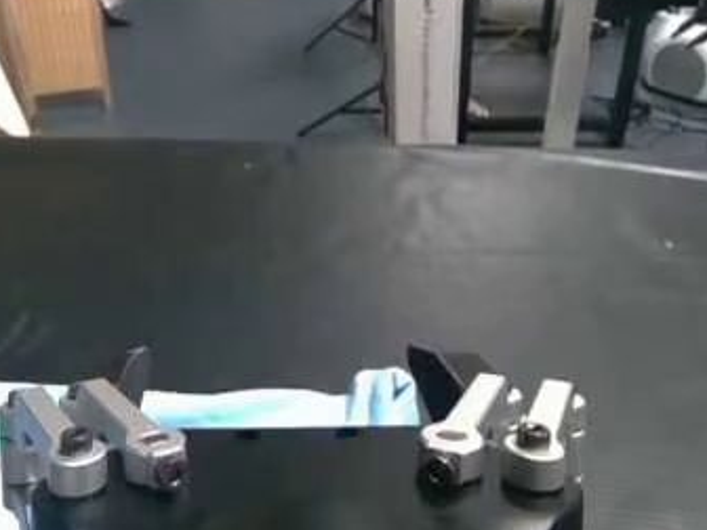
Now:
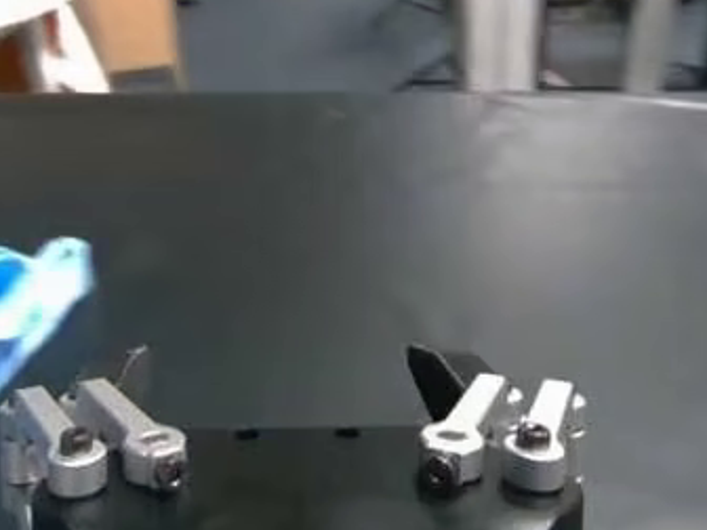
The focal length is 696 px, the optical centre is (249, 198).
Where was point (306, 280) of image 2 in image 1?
[203, 367]
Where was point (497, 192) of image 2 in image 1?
[413, 261]
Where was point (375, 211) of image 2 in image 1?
[283, 282]
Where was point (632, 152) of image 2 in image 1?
[550, 216]
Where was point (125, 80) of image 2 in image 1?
[51, 104]
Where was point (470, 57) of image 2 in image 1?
[396, 93]
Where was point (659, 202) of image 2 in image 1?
[577, 275]
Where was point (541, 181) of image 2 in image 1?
[458, 249]
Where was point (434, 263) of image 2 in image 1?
[344, 347]
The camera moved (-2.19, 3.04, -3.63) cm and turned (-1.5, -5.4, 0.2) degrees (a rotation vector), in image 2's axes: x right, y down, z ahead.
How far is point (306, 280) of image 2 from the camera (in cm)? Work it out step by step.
In image 1: (203, 367)
Lens distortion: small
Corrected for the turn = (203, 367) rotated by (1.5, 5.4, -0.2) degrees = (269, 348)
Parallax in y = 348 - 280 = 68 px
Pixels from centre = 348 - 198 = 150 px
Depth = (focal length × move down - pixels from centre × move ahead) / parallax = (696 × 3.04 - 150 × (-3.63)) / 68 = (2115.84 - (-544.5)) / 68 = 2660.34 / 68 = 39.1 cm
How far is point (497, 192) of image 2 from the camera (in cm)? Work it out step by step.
In image 1: (413, 261)
Lens distortion: small
Corrected for the turn = (413, 261) rotated by (1.5, 5.4, -0.2) degrees = (484, 243)
Parallax in y = 243 - 192 = 51 px
Pixels from centre = 243 - 198 = 45 px
Depth = (focal length × move down - pixels from centre × move ahead) / parallax = (696 × 3.04 - 45 × (-3.63)) / 51 = (2115.84 - (-163.35)) / 51 = 2279.19 / 51 = 44.7 cm
